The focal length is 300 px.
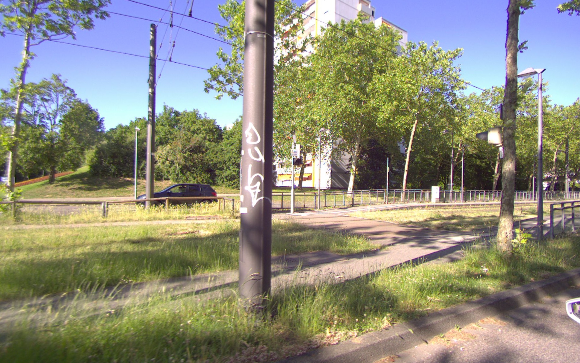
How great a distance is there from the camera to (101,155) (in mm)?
34885

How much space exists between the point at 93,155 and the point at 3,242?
3368cm

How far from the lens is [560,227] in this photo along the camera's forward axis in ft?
27.7

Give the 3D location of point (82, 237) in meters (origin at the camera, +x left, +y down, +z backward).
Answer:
(5.02, 1.24, -7.09)

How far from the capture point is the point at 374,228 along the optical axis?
32.0 ft

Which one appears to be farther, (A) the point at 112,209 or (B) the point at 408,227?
(A) the point at 112,209

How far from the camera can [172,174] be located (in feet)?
117

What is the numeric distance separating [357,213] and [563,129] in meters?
36.6

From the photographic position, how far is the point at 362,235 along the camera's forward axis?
755 cm

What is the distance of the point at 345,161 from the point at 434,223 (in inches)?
2003

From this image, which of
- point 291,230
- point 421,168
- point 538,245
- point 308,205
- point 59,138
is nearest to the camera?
point 538,245

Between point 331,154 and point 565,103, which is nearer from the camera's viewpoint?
point 565,103

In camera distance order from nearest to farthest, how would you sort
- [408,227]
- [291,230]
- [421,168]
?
[291,230] → [408,227] → [421,168]

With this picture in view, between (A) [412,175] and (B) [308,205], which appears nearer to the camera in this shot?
(B) [308,205]

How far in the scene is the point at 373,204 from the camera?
17996 mm

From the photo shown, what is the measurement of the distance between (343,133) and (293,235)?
3114 centimetres

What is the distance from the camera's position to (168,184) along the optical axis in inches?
1379

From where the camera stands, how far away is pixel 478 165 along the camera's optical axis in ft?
206

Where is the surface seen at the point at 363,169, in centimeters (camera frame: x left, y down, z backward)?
(-1282, -248, -5317)

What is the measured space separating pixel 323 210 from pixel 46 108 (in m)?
35.6

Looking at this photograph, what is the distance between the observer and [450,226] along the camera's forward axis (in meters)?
10.5

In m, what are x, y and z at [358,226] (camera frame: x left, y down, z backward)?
(-2.29, 1.41, -10.30)

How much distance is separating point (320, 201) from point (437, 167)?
171ft
